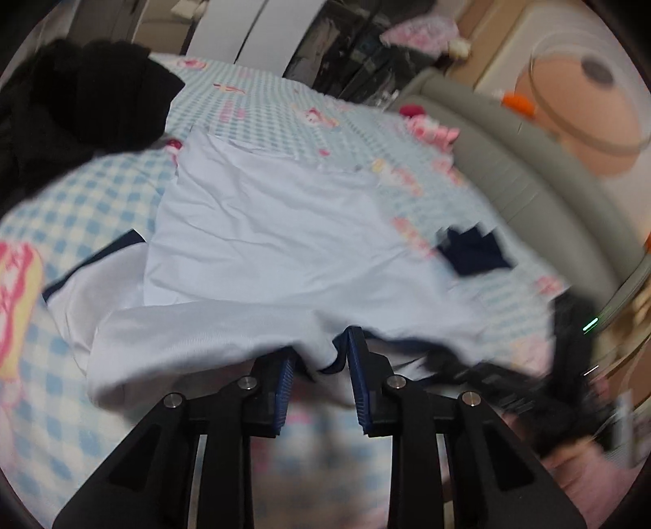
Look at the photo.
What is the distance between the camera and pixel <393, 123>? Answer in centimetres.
90
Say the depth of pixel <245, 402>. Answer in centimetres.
7
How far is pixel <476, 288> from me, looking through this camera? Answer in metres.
0.41
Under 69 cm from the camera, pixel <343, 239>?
yep
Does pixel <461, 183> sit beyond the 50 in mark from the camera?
nope
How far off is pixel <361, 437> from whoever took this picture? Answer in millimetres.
159
